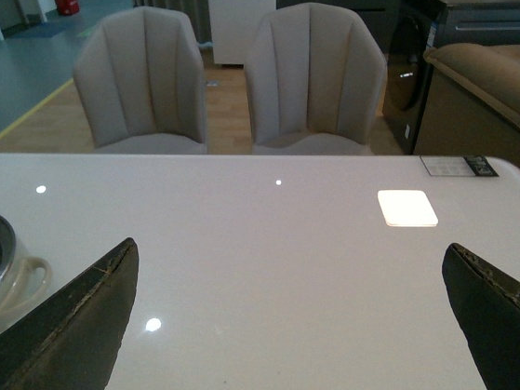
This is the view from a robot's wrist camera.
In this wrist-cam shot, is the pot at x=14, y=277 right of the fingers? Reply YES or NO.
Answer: NO
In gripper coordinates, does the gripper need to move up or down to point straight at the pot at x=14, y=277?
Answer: Shift down.
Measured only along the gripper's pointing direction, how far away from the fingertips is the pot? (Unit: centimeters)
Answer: It's 19.3 cm.
